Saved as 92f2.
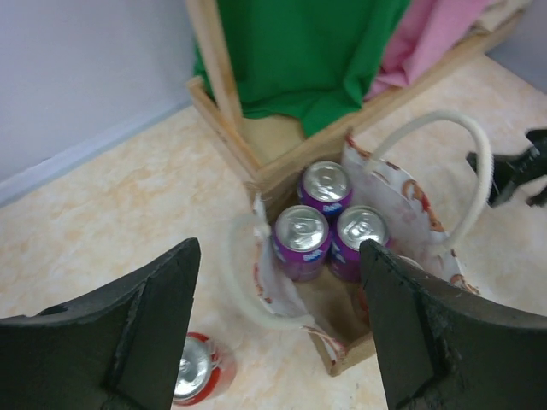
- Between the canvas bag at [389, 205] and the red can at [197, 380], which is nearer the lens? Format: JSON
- {"estimate": "red can"}
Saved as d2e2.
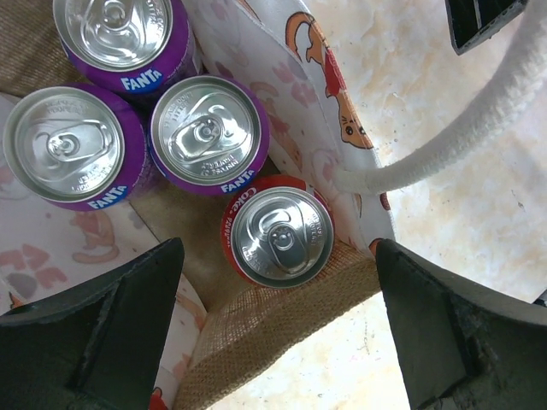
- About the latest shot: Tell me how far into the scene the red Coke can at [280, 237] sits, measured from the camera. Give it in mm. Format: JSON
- {"estimate_mm": 172}
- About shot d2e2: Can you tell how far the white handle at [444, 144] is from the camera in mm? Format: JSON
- {"estimate_mm": 88}
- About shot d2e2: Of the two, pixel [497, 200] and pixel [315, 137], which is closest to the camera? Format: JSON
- {"estimate": "pixel [315, 137]"}
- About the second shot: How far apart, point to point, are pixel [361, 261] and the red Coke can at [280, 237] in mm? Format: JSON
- {"estimate_mm": 42}
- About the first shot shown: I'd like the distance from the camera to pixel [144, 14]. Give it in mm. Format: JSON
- {"estimate_mm": 478}
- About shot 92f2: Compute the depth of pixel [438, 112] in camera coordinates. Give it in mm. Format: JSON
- {"estimate_mm": 272}
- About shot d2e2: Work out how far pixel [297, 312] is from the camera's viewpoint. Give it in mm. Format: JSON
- {"estimate_mm": 155}
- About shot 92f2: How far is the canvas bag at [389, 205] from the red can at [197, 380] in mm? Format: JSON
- {"estimate_mm": 268}
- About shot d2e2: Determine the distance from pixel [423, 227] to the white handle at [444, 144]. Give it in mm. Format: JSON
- {"estimate_mm": 236}
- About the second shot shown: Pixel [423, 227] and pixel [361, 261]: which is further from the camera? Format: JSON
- {"estimate": "pixel [423, 227]"}
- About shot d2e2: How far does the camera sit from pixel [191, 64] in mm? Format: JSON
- {"estimate_mm": 188}
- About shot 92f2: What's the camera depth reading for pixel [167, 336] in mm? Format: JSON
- {"estimate_mm": 108}
